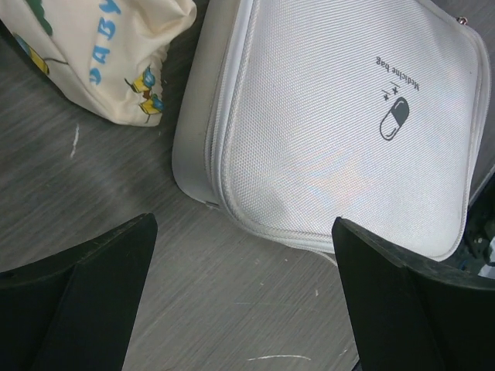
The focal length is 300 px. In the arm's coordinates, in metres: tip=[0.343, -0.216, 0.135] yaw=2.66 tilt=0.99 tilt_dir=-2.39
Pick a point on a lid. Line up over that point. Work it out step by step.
Lid: pixel (353, 107)
Where the gripper would land: (180, 209)
Error right in the picture ≈ 0.089 m
Error up in the picture ≈ 0.073 m
Picture right, in the arm's axes = (cos(yaw), sin(yaw)) = (cos(2.66), sin(2.66)) = (-0.886, 0.463)
Picture up, in the arm's axes = (-sin(yaw), cos(yaw)) = (-0.463, -0.886)
Move = error right × picture right + error up × picture up = 0.089 × (-0.886, 0.463) + 0.073 × (-0.463, -0.886) = (-0.113, -0.023) m
New position = tip + move = (0.343, -0.216) + (-0.113, -0.023) = (0.230, -0.239) m
Distance to move = √((-0.113)² + (-0.023)²) = 0.115 m
Lined up to begin with (within 0.02 m)? 0.115 ≥ 0.02, so no
